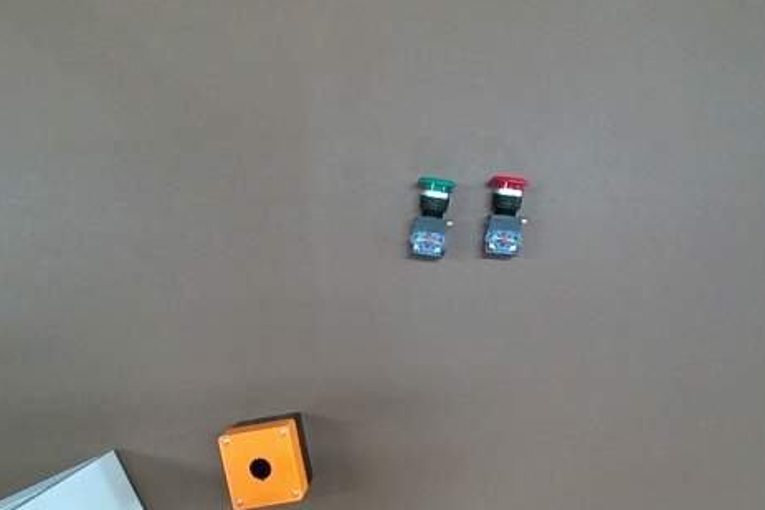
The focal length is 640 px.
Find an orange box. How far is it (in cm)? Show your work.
Pixel: (265, 449)
Endpoints: (225, 470), (306, 455)
Apparent span = √((306 - 225)² + (470 - 455)²) = 82 px
Real span ≈ 8.1 cm
Depth = focal length · real span / apparent span = 640 · 8.1 / 82 = 63.2 cm
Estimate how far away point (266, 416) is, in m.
0.695
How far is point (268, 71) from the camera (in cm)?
65.0
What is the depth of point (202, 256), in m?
0.675
